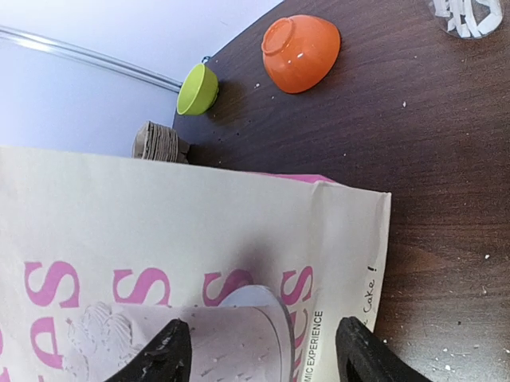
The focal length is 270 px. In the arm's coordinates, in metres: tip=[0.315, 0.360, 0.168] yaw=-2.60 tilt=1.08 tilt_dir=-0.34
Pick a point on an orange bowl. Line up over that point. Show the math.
Orange bowl: at (301, 43)
Where the gripper would land: (409, 294)
Error right in the picture ~ -0.048 m
Error up in the picture ~ 0.276 m
Picture right, in the arm's axes = (cos(yaw), sin(yaw)) = (cos(-2.60), sin(-2.60)) = (-0.857, -0.516)
Picture up, in the arm's axes = (-sin(yaw), cos(yaw)) = (0.516, -0.857)
Move = error right * picture right + error up * picture up = -0.048 * (-0.857, -0.516) + 0.276 * (0.516, -0.857) = (0.184, -0.212) m
Target = tip + move = (0.315, 0.360) + (0.184, -0.212) = (0.499, 0.148) m
Length of the move = sqrt(0.184**2 + (-0.212)**2) = 0.281 m
Lined up before moving (within 0.02 m)? 0.281 >= 0.02, so no
